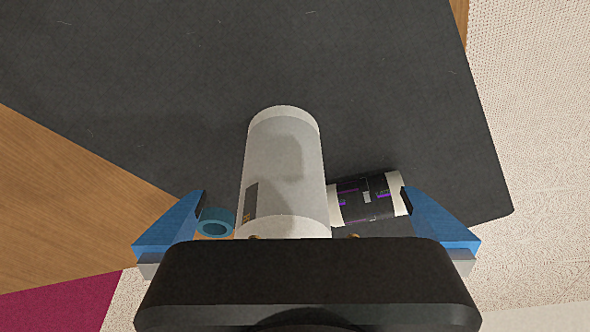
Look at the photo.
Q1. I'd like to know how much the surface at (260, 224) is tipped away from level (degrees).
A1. 90

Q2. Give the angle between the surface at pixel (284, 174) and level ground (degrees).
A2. 90

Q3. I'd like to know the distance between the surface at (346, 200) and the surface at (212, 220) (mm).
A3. 170

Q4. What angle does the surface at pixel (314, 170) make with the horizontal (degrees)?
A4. 90

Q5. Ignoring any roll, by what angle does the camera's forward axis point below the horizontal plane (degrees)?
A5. 42

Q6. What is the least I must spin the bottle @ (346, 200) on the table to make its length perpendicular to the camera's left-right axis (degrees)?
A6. 73

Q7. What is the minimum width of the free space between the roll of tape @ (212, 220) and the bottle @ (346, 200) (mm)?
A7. 98

